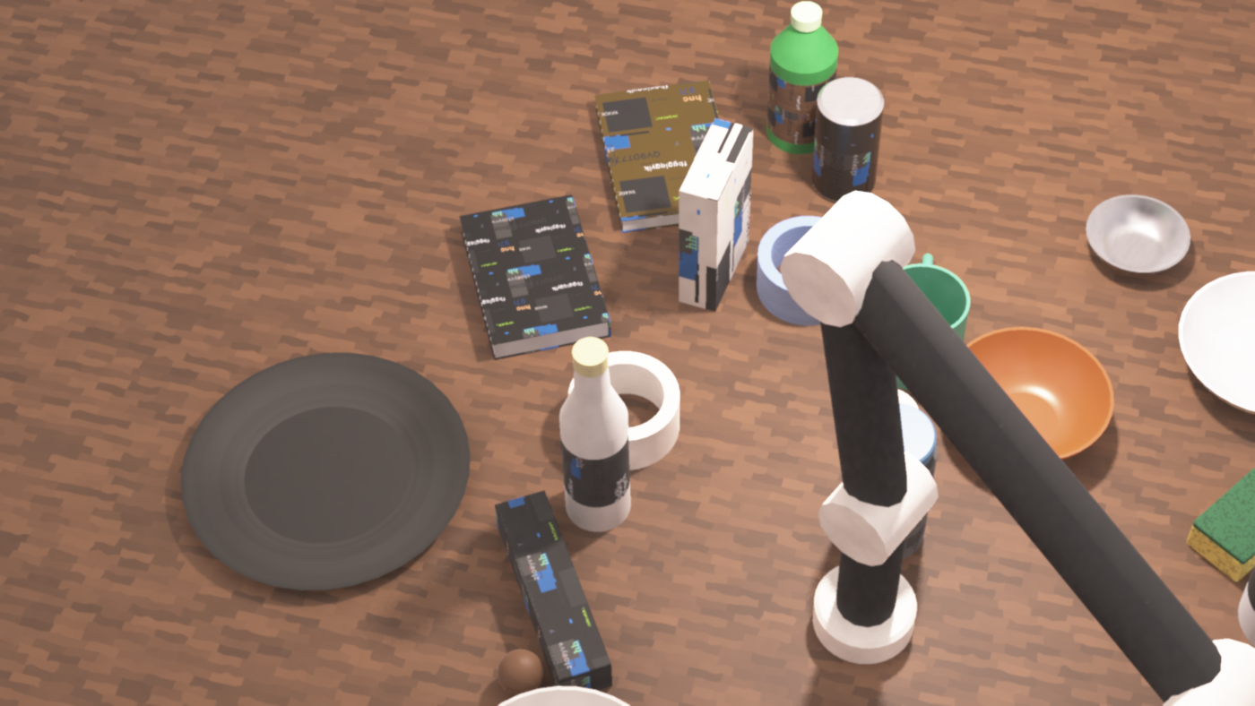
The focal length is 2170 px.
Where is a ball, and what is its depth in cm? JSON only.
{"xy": [520, 672], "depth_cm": 185.6}
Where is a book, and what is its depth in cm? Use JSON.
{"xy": [653, 148], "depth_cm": 225.4}
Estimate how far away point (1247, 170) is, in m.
2.244
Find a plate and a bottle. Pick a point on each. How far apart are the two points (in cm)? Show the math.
Plate: at (325, 471), depth ≈ 202.9 cm
Bottle: at (799, 79), depth ≈ 218.4 cm
Difference in the image plane ≈ 59.7 cm
Depth difference = 218.4 - 202.9 = 15.5 cm
Distance = √(difference in the image plane² + depth difference²) = √(59.7² + 15.5²) = 61.7 cm
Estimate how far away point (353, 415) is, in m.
2.068
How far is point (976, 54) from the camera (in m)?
2.356
